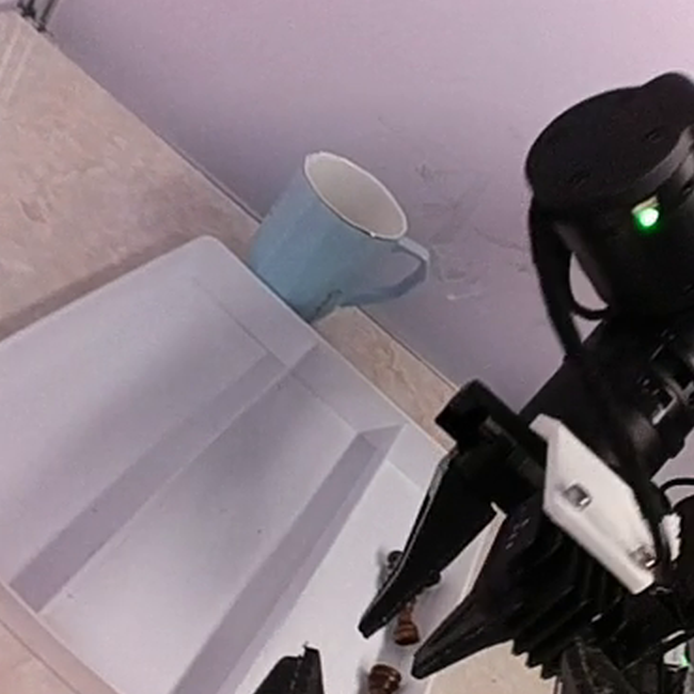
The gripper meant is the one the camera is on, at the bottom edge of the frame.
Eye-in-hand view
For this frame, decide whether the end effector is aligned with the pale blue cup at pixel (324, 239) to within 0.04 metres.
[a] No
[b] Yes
a

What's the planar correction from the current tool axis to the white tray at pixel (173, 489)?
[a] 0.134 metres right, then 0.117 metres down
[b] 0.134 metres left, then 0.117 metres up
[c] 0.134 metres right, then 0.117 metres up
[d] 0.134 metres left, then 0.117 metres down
d

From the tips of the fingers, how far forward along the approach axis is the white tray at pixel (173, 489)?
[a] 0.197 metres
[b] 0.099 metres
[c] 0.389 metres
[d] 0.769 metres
a

